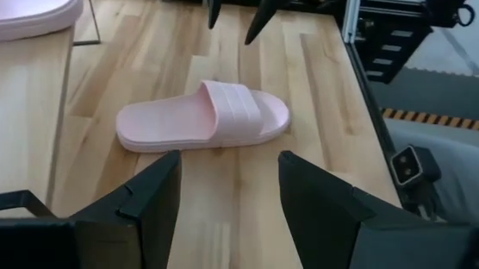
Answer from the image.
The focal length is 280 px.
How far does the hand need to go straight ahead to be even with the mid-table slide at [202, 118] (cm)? 29.3
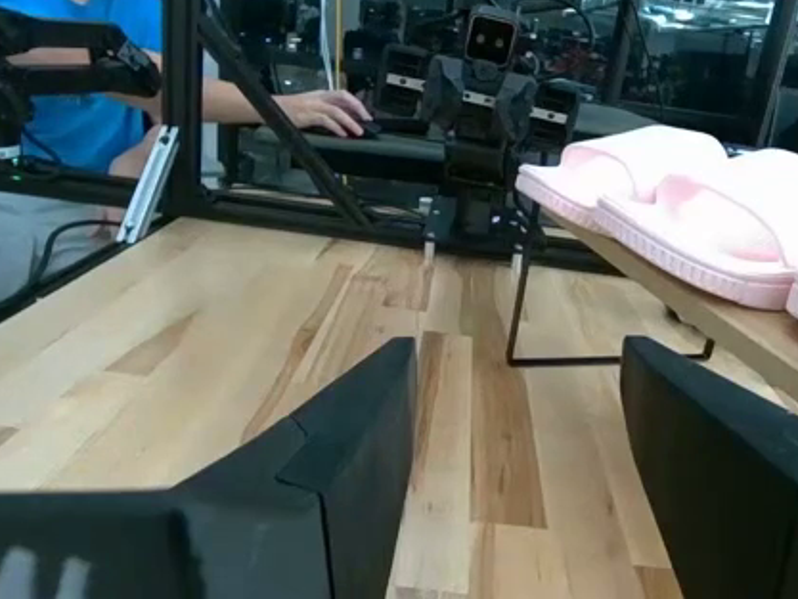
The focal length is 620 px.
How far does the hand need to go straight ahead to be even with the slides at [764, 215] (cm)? 18.7
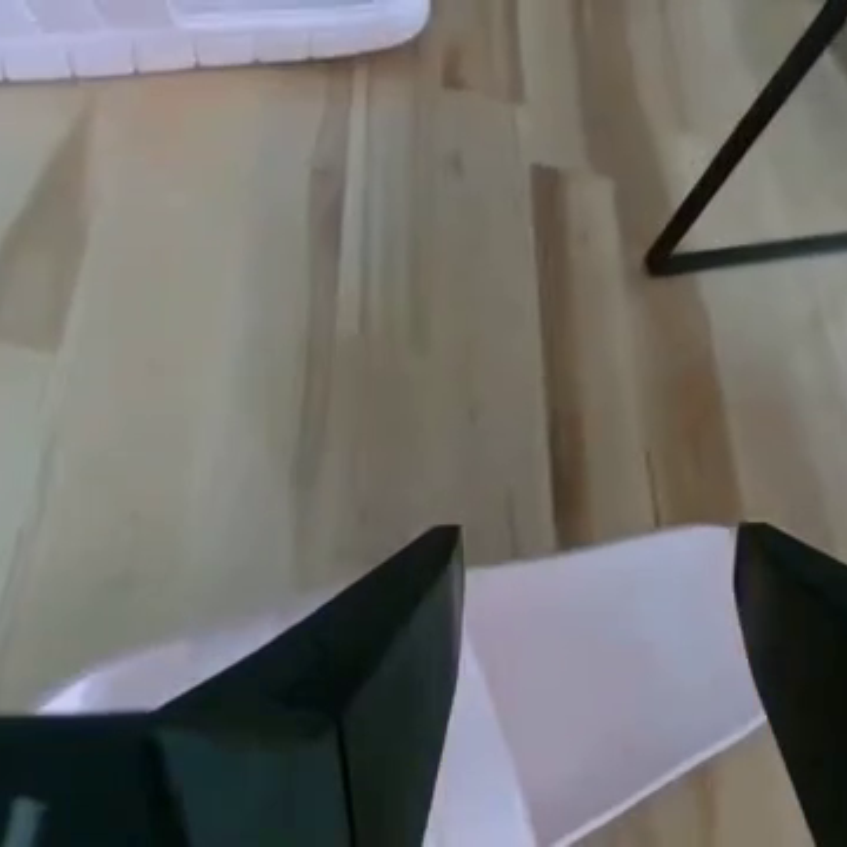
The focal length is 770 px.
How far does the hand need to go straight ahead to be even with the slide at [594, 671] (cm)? 11.4
